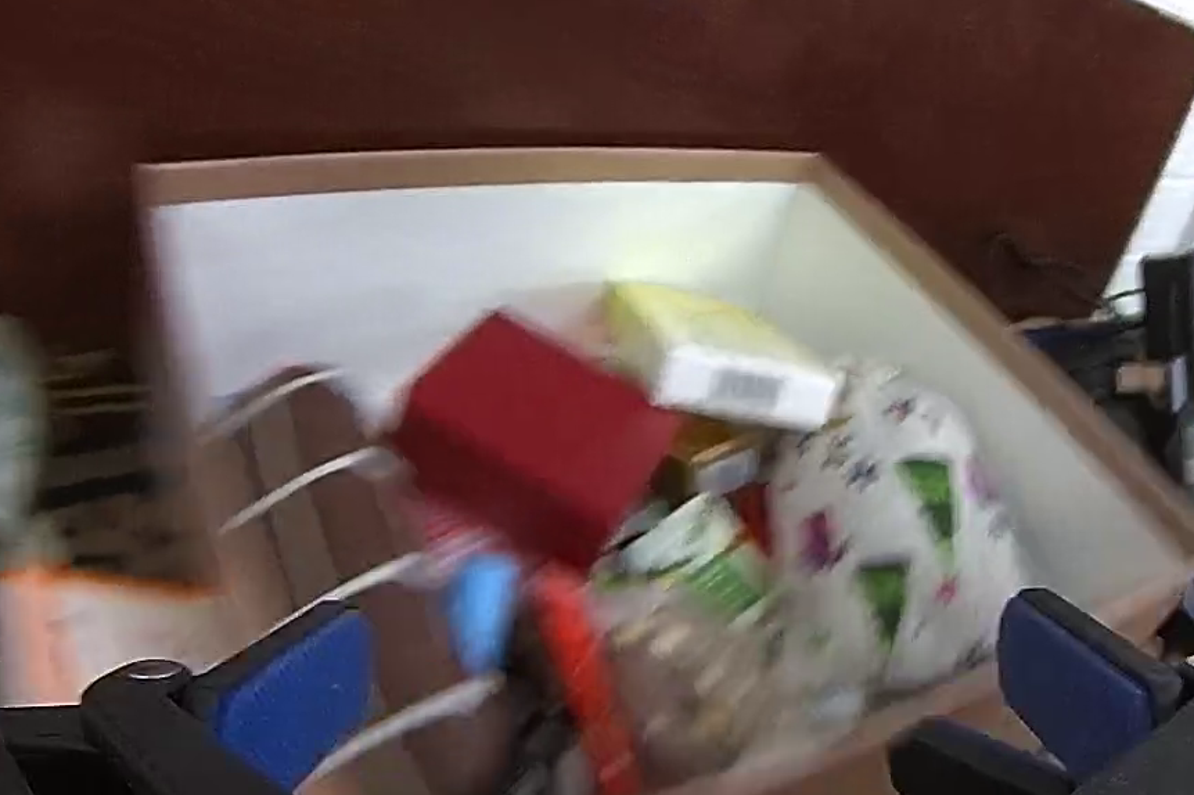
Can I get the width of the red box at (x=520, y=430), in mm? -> I'd say 79 millimetres.
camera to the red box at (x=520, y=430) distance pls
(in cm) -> Looks like 32.0 centimetres.
